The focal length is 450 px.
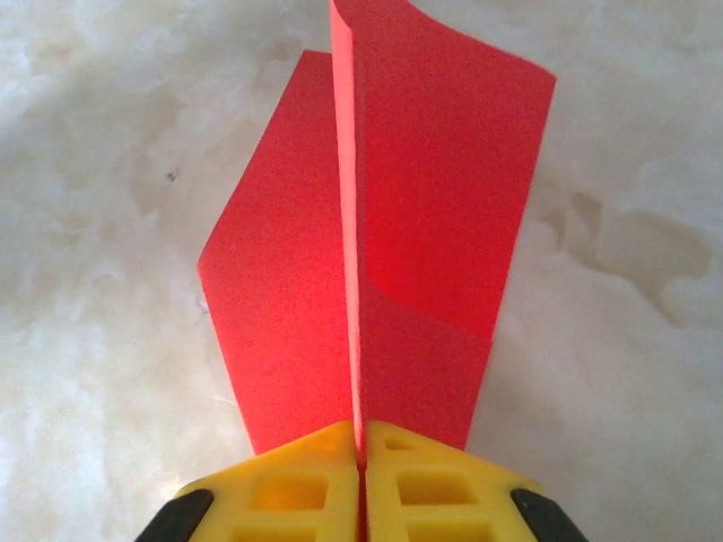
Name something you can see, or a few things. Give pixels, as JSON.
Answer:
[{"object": "ridge", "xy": [349, 226]}]

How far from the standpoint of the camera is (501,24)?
0.17 m

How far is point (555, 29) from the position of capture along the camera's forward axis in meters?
0.16

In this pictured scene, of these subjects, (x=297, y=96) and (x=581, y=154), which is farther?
(x=297, y=96)

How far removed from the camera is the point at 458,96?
0.501ft

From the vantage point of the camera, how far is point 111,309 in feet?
0.49

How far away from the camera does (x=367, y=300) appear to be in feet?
0.43

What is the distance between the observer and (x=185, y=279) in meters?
0.15

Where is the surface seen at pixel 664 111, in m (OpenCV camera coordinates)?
(0.096, -0.052, 0.139)

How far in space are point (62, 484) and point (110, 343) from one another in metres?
0.04

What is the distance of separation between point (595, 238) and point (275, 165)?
10.8 centimetres

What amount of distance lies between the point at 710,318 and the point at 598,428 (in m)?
0.04

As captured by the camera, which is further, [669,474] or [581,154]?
[581,154]

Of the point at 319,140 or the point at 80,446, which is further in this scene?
the point at 319,140

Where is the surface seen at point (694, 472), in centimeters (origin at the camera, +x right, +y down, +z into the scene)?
(7.7, 4.6, 10.2)

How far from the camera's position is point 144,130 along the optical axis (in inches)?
7.06

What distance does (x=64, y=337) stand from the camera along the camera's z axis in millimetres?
148

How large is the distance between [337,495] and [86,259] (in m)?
0.14
